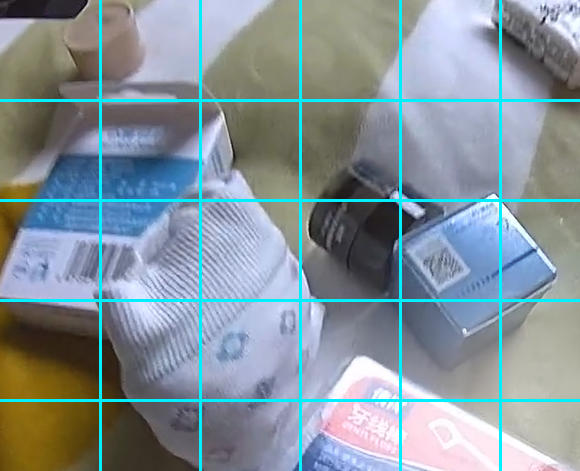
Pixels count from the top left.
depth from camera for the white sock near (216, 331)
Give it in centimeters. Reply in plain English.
From where the picture was taken, the white sock near (216, 331) is about 13.5 centimeters away.
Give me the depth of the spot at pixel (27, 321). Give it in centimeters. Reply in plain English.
From where the picture was taken, the spot at pixel (27, 321) is about 17.9 centimeters away.
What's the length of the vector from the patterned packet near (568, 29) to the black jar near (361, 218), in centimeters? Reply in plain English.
Measured in 3D, the distance from the patterned packet near (568, 29) to the black jar near (361, 218) is 13.8 centimeters.
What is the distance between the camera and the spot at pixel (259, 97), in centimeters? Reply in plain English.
The estimated depth of the spot at pixel (259, 97) from the camera is 22.2 centimeters.
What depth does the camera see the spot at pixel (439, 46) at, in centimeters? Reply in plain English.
From the lens, the spot at pixel (439, 46) is about 23.5 centimeters away.
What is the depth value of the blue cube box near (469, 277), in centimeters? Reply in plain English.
In camera coordinates, the blue cube box near (469, 277) has a depth of 15.1 centimeters.
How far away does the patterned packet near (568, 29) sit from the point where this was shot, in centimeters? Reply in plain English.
The camera sees the patterned packet near (568, 29) at a depth of 21.2 centimeters.
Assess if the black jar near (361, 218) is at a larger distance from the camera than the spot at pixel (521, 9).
No.
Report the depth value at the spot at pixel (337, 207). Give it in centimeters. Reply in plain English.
The distance from the camera to the spot at pixel (337, 207) is 17.7 centimeters.
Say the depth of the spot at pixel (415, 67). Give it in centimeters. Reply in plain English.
Along the camera's viewing axis, the spot at pixel (415, 67) is 22.6 centimeters out.
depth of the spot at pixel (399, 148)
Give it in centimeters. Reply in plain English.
The camera is separated from the spot at pixel (399, 148) by 20.9 centimeters.
